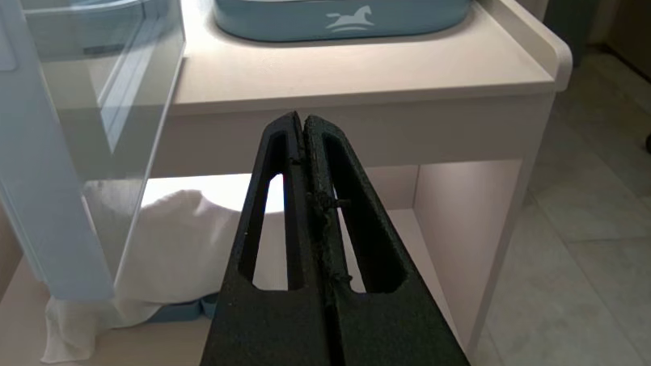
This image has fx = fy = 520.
camera depth of the surface at <428, 4>: 0.63 m
the surface at <192, 201> vs the surface at <555, 352> closest: The surface at <192, 201>
sensor-to-surface at <543, 186> distance: 1.74 m
the surface at <593, 208> z distance from camera: 1.68 m
the surface at <568, 108> distance from lens: 2.02 m
